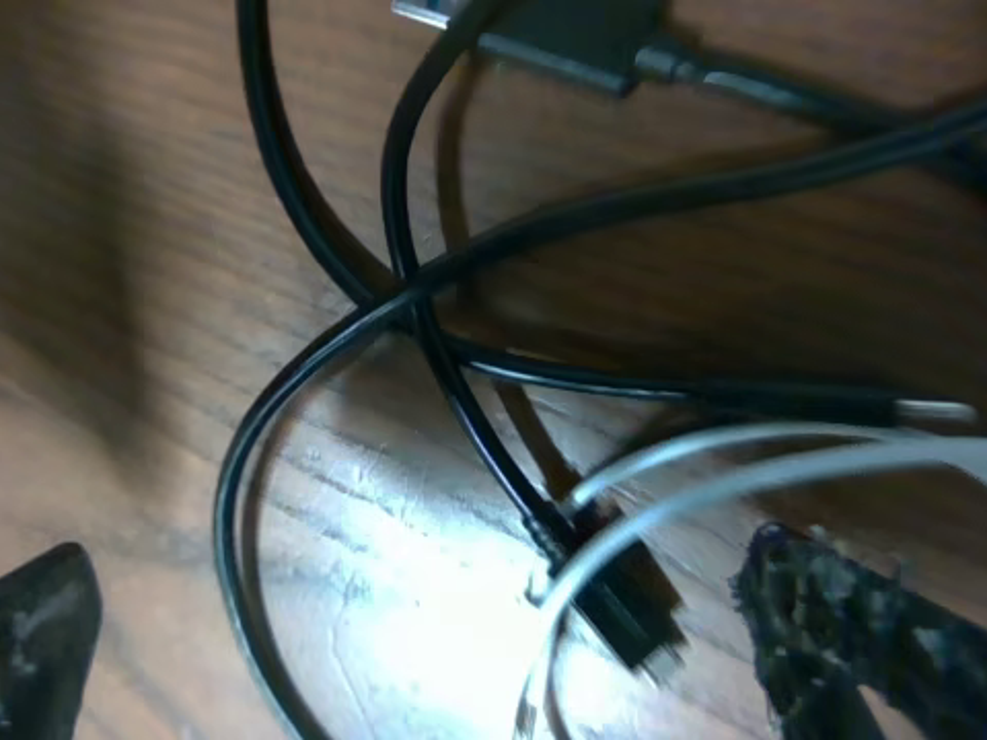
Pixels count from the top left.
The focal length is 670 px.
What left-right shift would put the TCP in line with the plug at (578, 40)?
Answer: right by 2.7 centimetres
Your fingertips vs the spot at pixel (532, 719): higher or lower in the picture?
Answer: higher
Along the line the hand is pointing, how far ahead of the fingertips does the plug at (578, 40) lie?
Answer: 4.0 centimetres
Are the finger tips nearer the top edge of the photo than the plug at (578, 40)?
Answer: no
